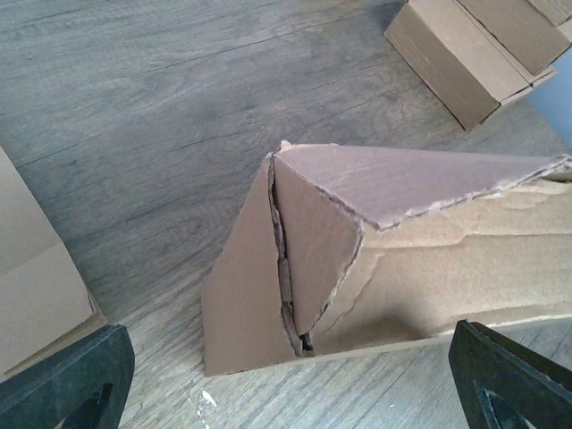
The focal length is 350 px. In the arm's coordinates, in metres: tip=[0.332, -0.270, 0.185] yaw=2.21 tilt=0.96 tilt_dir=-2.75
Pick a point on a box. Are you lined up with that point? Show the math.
Box: pixel (48, 308)
Spot straight below the gripper: (276, 351)
Error right in the picture ~ -0.100 m
Error up in the picture ~ 0.035 m
Picture right, in the arm's axes = (cos(yaw), sin(yaw)) = (cos(2.21), sin(2.21)) = (-0.597, 0.803)
Picture up, in the arm's axes = (-sin(yaw), cos(yaw)) = (-0.803, -0.597)
Move = error right * picture right + error up * picture up = -0.100 * (-0.597, 0.803) + 0.035 * (-0.803, -0.597) = (0.032, -0.101) m
Target = tip + move = (0.332, -0.270) + (0.032, -0.101) = (0.364, -0.371) m
Length of the move = sqrt(0.032**2 + (-0.101)**2) = 0.106 m
Lined up (within 0.02 m)? 0.106 >= 0.02, so no
